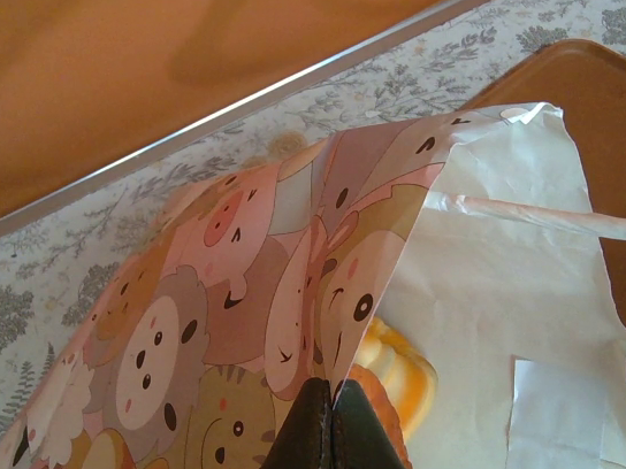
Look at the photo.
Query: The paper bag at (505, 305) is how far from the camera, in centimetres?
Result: Depth: 20.3 centimetres.
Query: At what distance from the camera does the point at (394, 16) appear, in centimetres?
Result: Around 54.2 centimetres.
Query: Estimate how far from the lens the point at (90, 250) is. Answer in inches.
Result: The depth is 16.5 inches.
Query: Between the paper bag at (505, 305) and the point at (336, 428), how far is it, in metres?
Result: Somewhere around 0.158 metres.
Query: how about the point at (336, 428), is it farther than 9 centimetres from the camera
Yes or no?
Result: no
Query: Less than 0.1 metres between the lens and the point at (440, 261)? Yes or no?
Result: no
